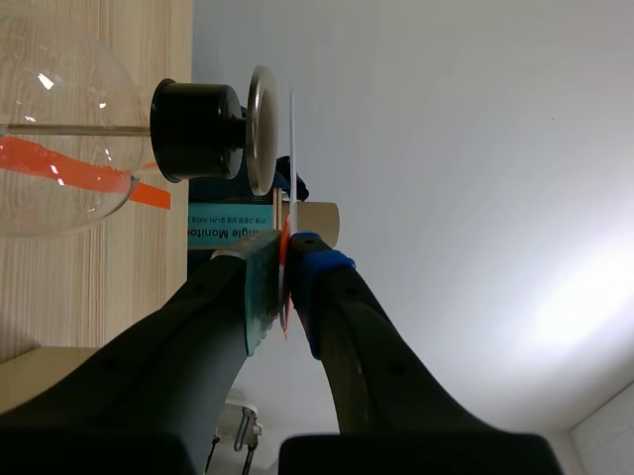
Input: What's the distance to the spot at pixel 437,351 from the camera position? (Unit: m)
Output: The camera is 1.748 m from the spot at pixel 437,351.
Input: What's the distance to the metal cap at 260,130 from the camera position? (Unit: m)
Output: The camera is 0.133 m from the metal cap at 260,130.
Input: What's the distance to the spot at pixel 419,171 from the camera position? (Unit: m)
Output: The camera is 1.062 m from the spot at pixel 419,171.
